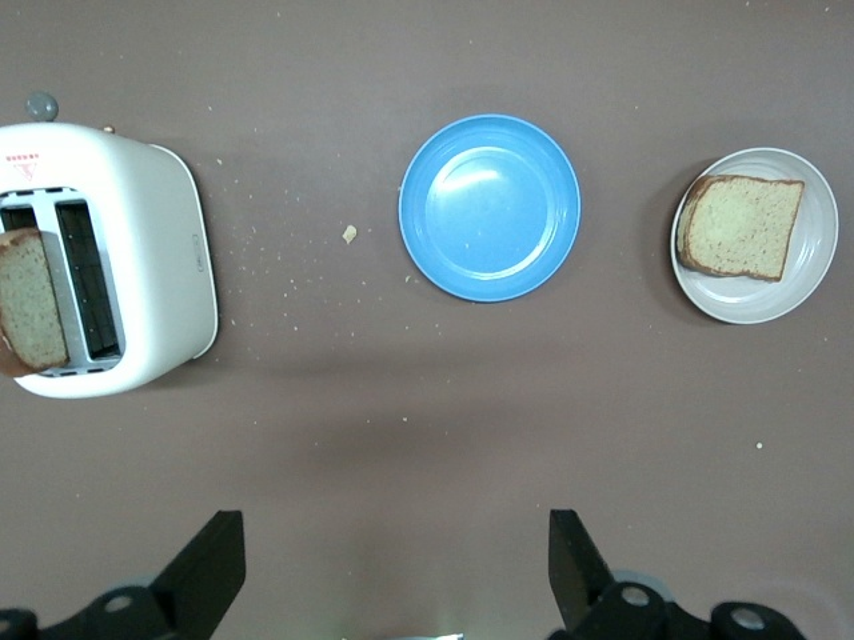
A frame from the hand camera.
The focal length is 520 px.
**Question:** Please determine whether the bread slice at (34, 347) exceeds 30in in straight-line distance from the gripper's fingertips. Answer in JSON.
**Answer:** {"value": false}

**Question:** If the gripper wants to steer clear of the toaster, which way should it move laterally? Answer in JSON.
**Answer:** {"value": "right"}

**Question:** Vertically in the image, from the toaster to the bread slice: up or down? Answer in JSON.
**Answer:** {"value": "down"}

